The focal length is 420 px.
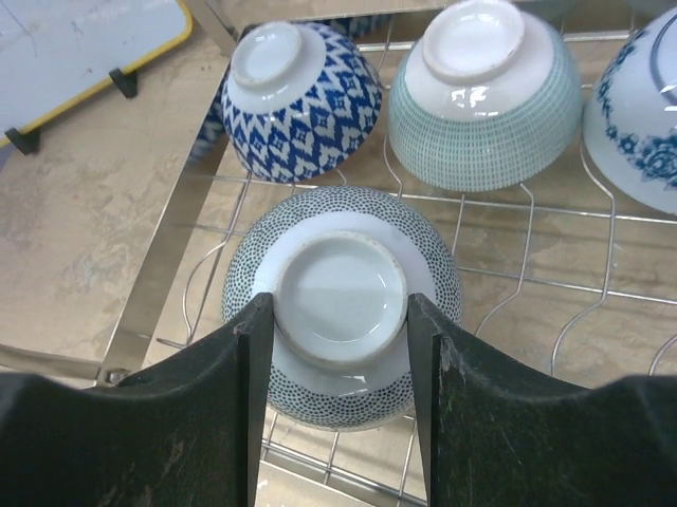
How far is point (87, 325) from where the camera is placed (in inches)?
14.53

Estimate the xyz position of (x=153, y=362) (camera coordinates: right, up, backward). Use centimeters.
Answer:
(-15.3, -8.3, -32.9)

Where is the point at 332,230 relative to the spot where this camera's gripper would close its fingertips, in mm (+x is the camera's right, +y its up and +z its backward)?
(-4, 27, -9)

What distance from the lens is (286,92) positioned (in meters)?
0.25

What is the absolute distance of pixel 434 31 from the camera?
0.21 m

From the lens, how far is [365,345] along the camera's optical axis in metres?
0.14

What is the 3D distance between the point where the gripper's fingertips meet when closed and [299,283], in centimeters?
1.7

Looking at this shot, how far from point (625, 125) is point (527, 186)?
0.291 feet

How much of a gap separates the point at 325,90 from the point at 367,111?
34 mm

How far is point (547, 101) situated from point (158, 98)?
1.331 feet

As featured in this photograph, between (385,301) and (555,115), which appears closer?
(385,301)

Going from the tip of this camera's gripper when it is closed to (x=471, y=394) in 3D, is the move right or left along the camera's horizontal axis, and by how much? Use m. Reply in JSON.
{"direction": "right", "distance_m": 0.022}

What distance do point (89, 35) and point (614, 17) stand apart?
0.48m

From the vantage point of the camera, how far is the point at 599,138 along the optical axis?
0.21 m

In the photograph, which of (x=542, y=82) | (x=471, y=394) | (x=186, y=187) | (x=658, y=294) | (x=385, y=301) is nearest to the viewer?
(x=471, y=394)

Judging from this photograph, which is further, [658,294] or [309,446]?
[309,446]

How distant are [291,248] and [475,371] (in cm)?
9.6

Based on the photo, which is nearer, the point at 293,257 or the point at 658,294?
the point at 293,257

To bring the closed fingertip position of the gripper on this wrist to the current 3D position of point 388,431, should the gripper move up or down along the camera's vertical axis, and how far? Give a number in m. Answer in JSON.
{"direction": "down", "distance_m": 0.090}

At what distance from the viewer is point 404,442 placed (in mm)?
249

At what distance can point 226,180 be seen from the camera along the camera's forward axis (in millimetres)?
370

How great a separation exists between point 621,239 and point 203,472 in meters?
0.27

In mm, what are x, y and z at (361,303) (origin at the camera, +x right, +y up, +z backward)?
(5, -15, -142)

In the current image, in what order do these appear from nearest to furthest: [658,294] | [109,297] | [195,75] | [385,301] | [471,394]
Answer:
[471,394] → [385,301] → [658,294] → [109,297] → [195,75]

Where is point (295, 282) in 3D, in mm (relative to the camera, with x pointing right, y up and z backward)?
(-17, -8, -144)

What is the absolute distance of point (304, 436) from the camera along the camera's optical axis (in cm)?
27.0

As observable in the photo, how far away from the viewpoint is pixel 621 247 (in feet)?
0.81
